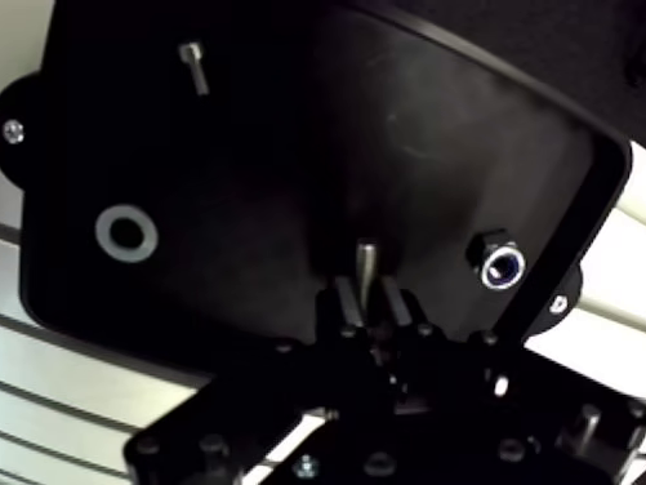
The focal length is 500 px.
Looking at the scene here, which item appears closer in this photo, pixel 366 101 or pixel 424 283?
pixel 366 101

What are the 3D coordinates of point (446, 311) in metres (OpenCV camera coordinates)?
(0.050, 0.028, 0.196)

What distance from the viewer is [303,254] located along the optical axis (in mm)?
178

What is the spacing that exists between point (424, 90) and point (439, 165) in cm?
2.7

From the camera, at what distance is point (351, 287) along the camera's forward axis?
0.170 metres

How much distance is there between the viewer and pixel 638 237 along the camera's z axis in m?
0.192

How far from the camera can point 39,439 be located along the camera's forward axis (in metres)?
0.236

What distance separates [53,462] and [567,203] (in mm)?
307

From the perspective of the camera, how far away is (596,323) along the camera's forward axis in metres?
0.215

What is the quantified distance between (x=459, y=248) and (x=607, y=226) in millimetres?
72

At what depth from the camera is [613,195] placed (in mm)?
160

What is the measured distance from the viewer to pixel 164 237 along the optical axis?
170 millimetres

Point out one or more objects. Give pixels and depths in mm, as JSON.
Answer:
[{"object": "black tray", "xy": [249, 168], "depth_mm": 160}]

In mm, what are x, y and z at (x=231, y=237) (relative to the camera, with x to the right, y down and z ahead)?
(-32, -2, 172)

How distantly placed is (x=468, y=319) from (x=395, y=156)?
0.080 m

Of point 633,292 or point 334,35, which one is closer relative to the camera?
point 334,35

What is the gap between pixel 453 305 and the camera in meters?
0.194

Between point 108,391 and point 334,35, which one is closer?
point 334,35
